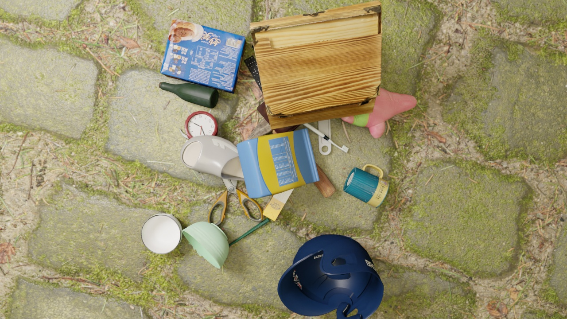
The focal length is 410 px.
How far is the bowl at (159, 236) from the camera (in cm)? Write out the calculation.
Edge pixels: (141, 233), (182, 233)
True span ≈ 11.8 cm
Span in the image = 182 − 141 = 41 px
Depth = focal length × true span ÷ span in the image = 410 × 11.8 ÷ 41 = 118.0 cm
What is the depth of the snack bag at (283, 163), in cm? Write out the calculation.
Edge pixels: (242, 172), (314, 155)
True span ≈ 19.9 cm
Span in the image = √((314 − 242)² + (172 − 155)²) = 74 px
Depth = focal length × true span ÷ span in the image = 410 × 19.9 ÷ 74 = 110.3 cm
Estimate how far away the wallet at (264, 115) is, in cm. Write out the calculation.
Edge pixels: (257, 107), (293, 130)
True span ≈ 12.0 cm
Span in the image = √((293 − 257)² + (130 − 107)²) = 43 px
Depth = focal length × true span ÷ span in the image = 410 × 12.0 ÷ 43 = 114.4 cm
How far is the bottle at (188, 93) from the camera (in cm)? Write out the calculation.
Edge pixels: (159, 83), (218, 100)
True span ≈ 17.3 cm
Span in the image = √((218 − 159)² + (100 − 83)²) = 61 px
Depth = focal length × true span ÷ span in the image = 410 × 17.3 ÷ 61 = 116.3 cm
